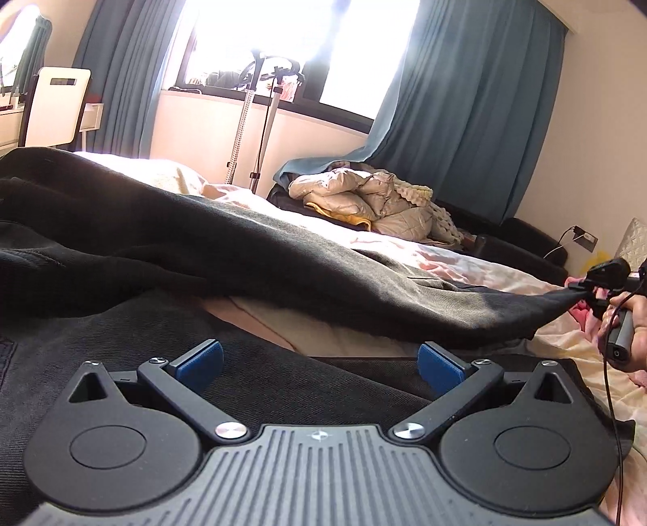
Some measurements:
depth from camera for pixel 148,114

It's about 4.4 ft away.

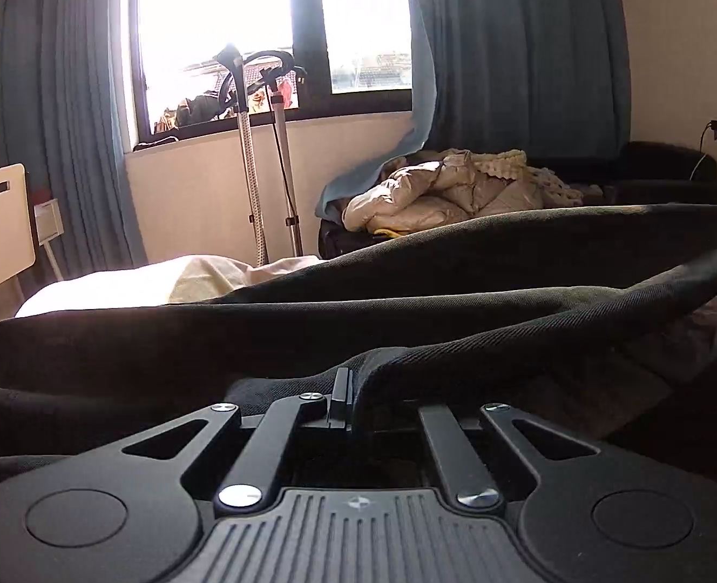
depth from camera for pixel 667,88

It's about 4.2 ft away.

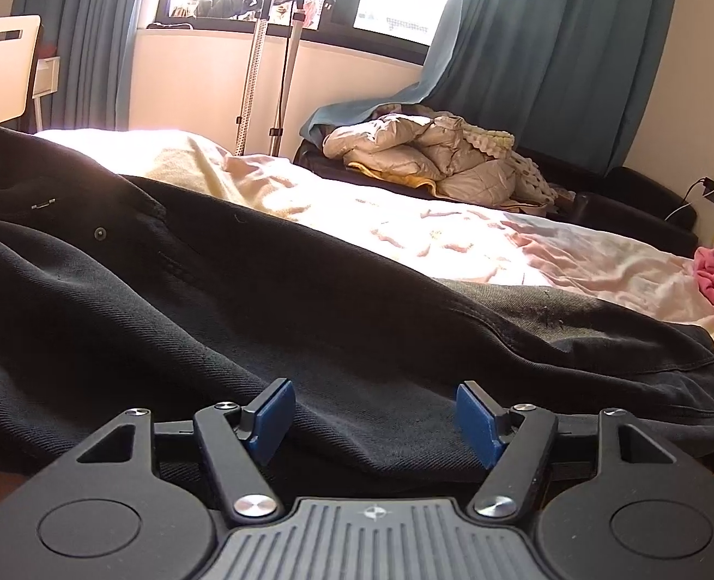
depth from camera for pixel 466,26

It's about 4.4 ft away.

